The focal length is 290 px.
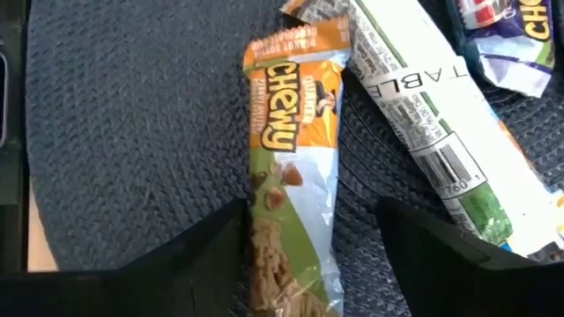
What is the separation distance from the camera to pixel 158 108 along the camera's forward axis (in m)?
0.12

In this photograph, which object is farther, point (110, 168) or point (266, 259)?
point (110, 168)

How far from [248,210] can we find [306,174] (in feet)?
0.08

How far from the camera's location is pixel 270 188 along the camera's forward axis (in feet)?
0.31

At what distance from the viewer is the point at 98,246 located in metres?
0.11

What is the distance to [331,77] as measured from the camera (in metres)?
0.10

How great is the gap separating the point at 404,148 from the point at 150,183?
10.0 centimetres

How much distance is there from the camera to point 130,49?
119 mm

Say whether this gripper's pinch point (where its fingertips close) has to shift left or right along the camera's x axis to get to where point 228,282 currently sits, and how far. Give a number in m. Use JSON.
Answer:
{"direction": "left", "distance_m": 0.027}

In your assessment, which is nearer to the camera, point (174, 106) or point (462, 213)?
point (462, 213)

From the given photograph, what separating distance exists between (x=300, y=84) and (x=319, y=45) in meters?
0.02

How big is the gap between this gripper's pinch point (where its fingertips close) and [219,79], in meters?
0.06

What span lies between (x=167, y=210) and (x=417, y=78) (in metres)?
0.10

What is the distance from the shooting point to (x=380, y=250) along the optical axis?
0.10m

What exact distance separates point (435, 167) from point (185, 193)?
92 millimetres

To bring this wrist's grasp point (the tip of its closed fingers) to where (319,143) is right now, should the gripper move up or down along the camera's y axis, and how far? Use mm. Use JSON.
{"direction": "up", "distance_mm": 24}

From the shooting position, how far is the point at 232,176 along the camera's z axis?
11.1cm

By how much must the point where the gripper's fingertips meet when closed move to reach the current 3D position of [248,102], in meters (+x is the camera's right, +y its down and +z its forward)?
(-0.026, -0.041, 0.005)

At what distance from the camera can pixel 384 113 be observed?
102mm

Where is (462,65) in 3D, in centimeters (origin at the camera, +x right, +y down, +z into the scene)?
(5.9, -3.2, 9.5)

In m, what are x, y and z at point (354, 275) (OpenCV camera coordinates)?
(0.024, 0.041, 0.102)

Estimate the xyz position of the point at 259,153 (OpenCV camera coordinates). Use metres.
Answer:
(-0.009, -0.002, 0.097)

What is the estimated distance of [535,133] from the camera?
0.345ft

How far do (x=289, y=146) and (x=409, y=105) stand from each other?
0.04m
